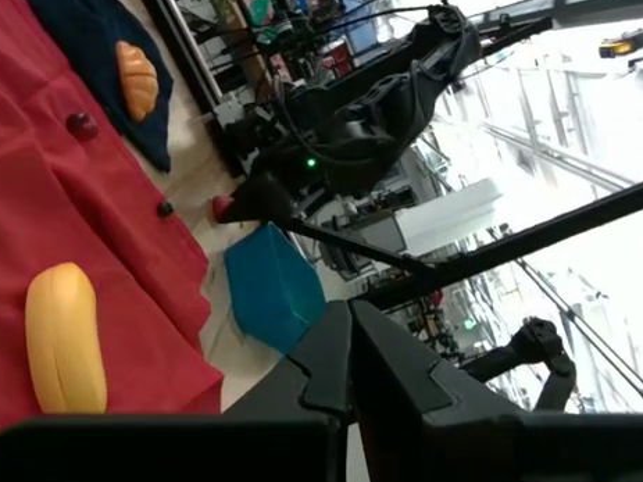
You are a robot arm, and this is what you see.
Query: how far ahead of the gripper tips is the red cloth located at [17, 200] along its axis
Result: 15.8 centimeters.
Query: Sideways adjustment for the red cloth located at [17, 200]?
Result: 18.5 centimeters to the left.
